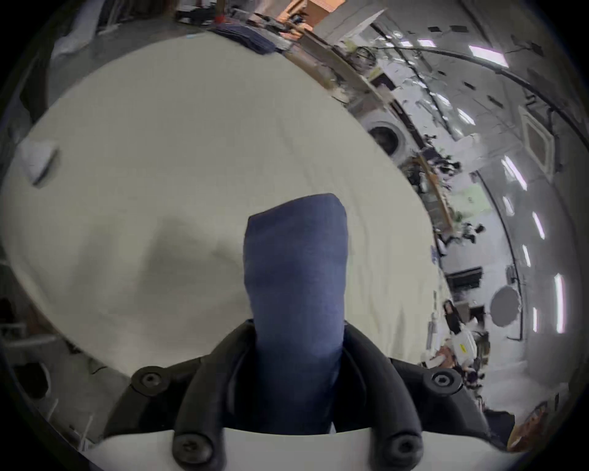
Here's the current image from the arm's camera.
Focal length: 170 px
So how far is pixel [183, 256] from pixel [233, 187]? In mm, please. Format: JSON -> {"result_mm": 125}
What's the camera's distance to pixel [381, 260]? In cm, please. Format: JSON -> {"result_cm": 48.8}
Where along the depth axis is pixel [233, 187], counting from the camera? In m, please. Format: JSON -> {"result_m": 0.248}
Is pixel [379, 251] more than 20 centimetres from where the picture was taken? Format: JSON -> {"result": true}
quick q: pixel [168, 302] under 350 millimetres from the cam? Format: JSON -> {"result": true}
